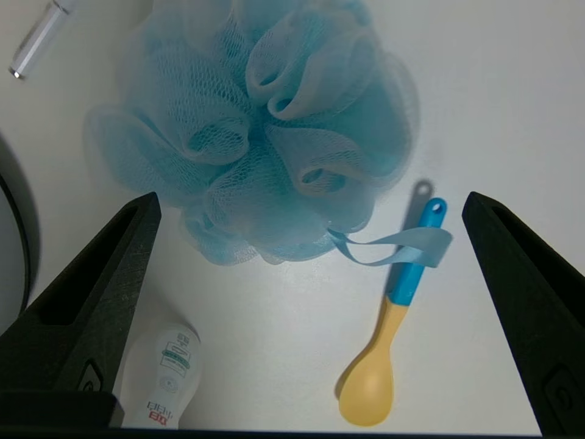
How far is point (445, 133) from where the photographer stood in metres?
0.268

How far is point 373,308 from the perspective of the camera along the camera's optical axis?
0.288 metres

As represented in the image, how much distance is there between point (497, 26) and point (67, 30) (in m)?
0.263

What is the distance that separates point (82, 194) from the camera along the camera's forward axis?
245 millimetres

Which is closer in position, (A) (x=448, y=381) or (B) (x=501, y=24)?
(B) (x=501, y=24)

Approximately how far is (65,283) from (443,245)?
23.4cm

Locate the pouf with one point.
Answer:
[263, 130]

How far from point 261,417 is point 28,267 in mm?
192

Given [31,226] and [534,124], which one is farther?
[534,124]

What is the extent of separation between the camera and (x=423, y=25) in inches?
9.89

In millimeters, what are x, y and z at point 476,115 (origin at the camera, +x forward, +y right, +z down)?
(268, 122, -69)

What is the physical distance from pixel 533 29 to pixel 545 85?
0.121 ft

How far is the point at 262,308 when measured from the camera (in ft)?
0.907

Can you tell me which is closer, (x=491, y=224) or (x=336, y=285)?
(x=491, y=224)

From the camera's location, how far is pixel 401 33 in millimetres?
251

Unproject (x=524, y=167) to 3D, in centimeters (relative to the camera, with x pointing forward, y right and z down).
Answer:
(28.1, 16.0, -3.6)

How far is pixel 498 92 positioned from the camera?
0.267 m

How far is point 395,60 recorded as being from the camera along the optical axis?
0.250 meters
